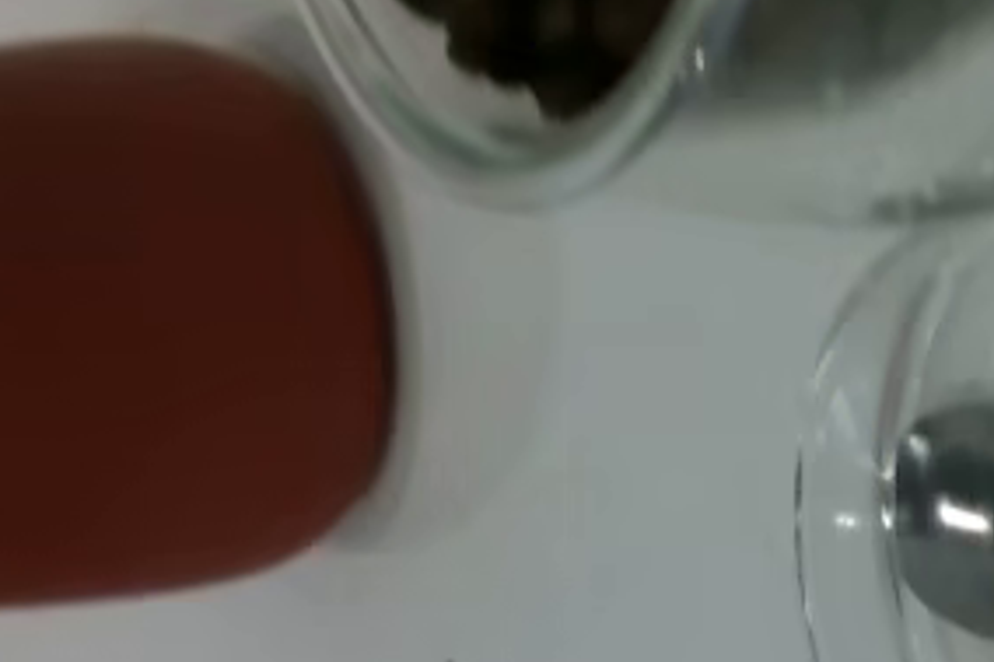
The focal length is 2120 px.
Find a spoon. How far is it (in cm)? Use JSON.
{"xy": [981, 558], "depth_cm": 23.9}
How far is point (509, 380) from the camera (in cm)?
33.2
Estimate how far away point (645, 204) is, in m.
0.292
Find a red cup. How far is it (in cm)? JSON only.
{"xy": [64, 348], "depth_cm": 32.0}
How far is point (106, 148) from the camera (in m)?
0.331
